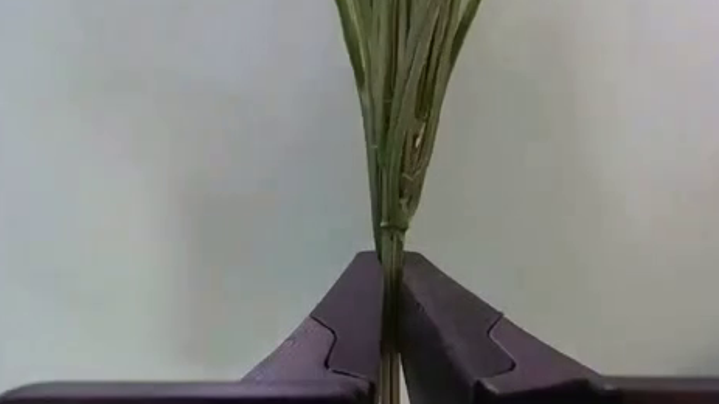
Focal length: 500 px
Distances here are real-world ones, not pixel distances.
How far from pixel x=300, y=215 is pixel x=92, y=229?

About 71 mm

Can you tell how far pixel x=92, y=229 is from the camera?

About 168 mm

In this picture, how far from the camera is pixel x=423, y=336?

About 82 mm

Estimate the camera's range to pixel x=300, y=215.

About 166 mm

